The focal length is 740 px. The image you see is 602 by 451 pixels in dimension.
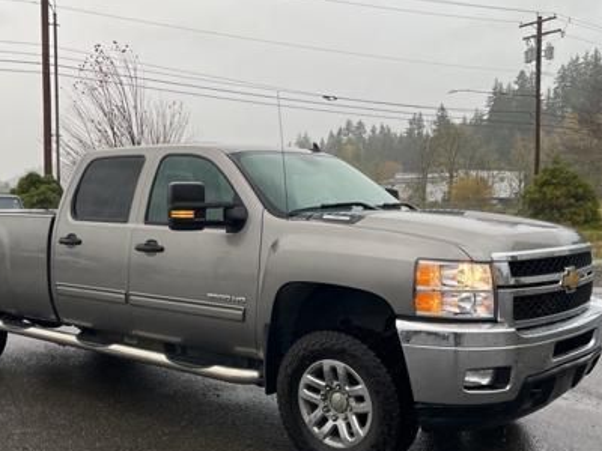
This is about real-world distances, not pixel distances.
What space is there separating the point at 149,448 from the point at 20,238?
7.94 feet

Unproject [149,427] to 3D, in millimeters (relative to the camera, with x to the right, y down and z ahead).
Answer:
(-1041, 1396, 4954)

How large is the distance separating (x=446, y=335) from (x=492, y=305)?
292mm

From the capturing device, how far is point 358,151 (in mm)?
62650

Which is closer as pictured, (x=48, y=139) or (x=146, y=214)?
(x=146, y=214)

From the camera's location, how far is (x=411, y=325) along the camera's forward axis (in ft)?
12.6

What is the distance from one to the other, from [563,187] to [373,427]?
25.0 meters

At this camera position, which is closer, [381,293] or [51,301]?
[381,293]

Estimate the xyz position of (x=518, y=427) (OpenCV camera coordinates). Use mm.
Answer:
(1492, 1396, 5147)

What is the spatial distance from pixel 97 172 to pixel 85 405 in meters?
1.82

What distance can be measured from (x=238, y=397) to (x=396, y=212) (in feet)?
6.86

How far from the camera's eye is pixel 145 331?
16.9 feet

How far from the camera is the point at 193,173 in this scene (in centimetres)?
515

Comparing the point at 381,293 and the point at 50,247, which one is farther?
the point at 50,247

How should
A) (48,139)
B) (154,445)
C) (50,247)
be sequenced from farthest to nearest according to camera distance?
(48,139) → (50,247) → (154,445)

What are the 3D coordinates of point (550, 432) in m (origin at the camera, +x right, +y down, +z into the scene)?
(1.68, 1.41, 5.08)

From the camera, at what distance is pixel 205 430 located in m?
4.92

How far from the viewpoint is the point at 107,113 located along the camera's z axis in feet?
78.8

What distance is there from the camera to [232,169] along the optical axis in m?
4.88

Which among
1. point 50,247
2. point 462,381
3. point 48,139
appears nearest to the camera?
point 462,381

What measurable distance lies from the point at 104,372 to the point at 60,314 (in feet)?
3.32

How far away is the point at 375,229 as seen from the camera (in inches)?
163

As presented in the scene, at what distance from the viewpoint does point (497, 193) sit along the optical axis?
193ft
